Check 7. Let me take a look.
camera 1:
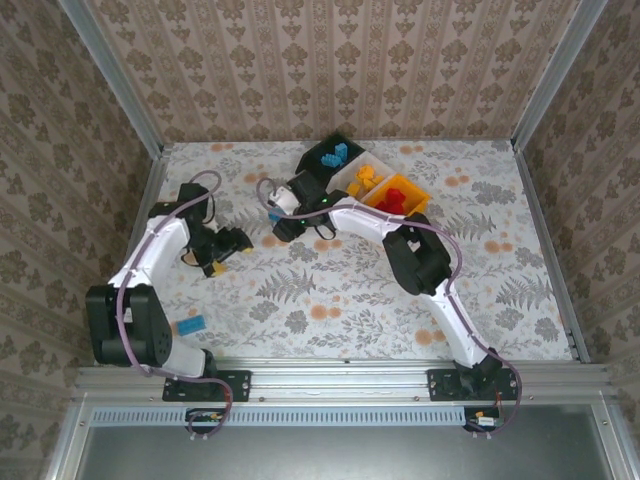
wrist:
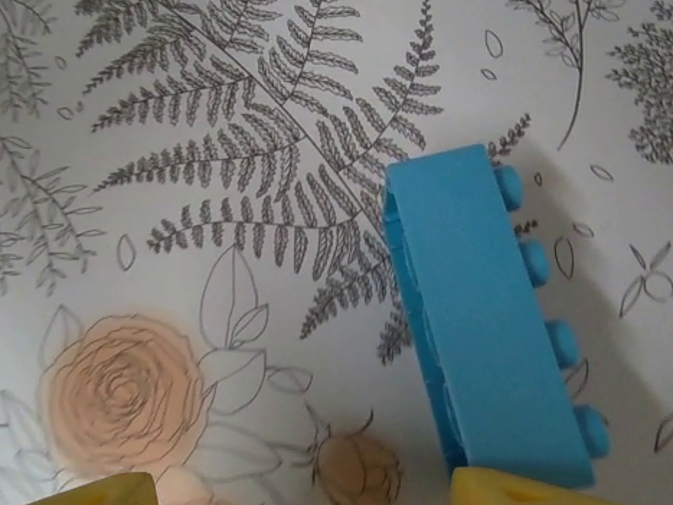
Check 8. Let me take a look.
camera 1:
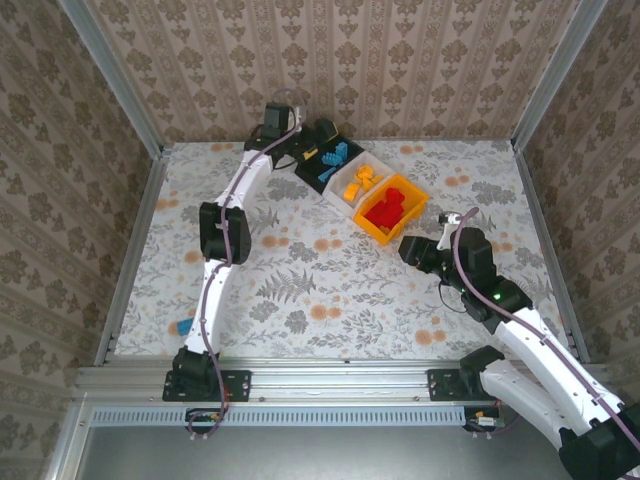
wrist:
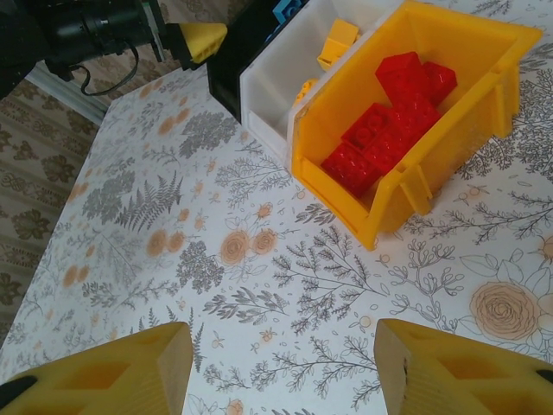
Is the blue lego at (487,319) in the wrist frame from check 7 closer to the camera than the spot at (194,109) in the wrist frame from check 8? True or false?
true
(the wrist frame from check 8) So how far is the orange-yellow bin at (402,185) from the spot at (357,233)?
6.2 centimeters
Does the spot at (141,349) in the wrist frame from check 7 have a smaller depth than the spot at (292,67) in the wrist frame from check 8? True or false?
true
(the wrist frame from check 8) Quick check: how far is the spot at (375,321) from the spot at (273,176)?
20.2 centimeters
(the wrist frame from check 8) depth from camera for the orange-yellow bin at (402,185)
22.9 centimeters
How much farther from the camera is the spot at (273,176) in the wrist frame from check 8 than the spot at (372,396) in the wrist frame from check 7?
27.5 centimeters
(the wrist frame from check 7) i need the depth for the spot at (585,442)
9.5 centimeters
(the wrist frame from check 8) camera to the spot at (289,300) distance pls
32.1 centimeters
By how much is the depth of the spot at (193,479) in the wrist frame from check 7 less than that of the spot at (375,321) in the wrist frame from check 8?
14.7 centimeters
